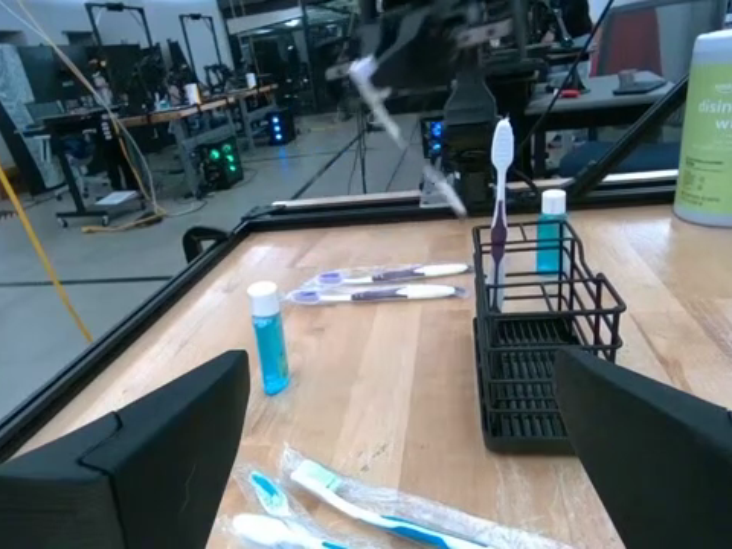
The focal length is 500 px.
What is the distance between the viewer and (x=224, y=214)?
4.006m

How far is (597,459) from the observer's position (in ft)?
0.298

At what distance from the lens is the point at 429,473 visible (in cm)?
31.4

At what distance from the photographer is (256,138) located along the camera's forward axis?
17.343 feet

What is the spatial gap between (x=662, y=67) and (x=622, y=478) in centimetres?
275.0

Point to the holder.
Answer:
(540, 351)

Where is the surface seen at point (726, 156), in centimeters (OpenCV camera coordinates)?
(40.7, -13.3, 56.4)

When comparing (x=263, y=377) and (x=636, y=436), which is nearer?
(x=636, y=436)

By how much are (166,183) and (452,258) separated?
4813mm

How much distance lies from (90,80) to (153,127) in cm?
74.7

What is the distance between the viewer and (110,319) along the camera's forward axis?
2510mm

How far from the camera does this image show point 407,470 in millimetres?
317

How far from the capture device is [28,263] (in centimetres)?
357.6

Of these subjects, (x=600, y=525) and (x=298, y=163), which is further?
(x=298, y=163)

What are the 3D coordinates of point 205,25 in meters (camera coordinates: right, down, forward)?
(-1.603, -2.478, 4.857)

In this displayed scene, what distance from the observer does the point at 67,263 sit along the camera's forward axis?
344.8 centimetres

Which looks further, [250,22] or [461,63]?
[250,22]

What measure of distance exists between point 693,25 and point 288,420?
262.2cm
